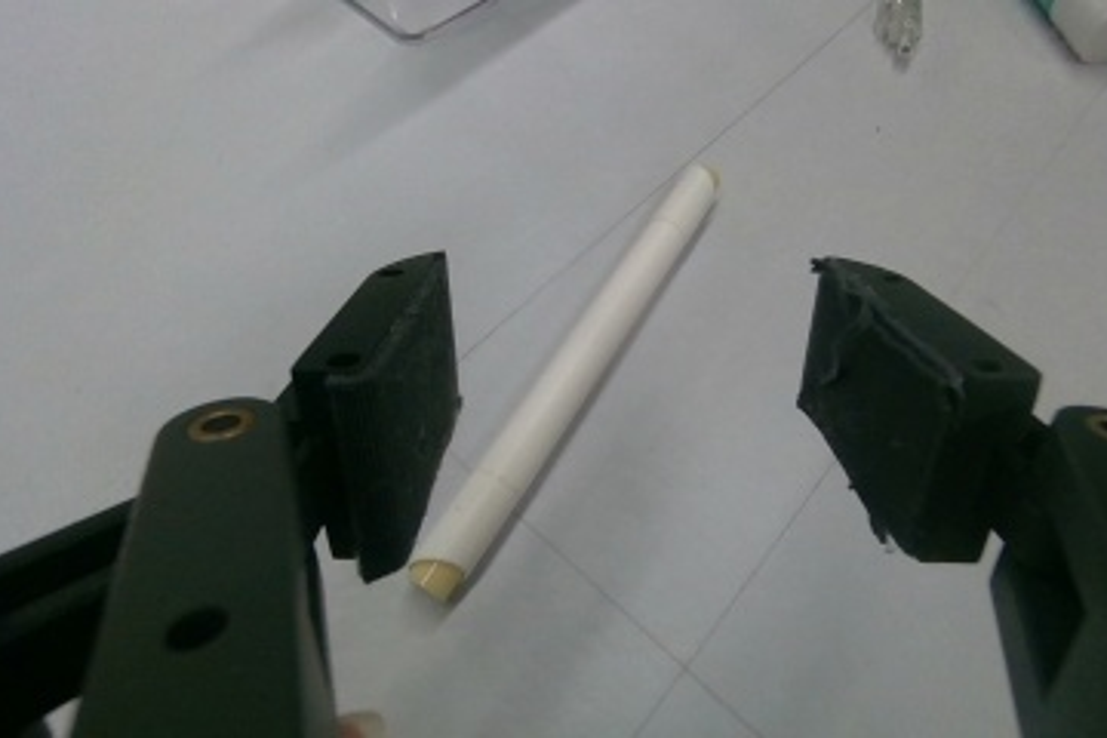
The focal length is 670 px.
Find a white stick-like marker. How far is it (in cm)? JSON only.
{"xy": [459, 542], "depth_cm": 14.6}
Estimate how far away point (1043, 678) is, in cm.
6.5
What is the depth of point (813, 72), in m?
0.247
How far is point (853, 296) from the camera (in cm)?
9.9
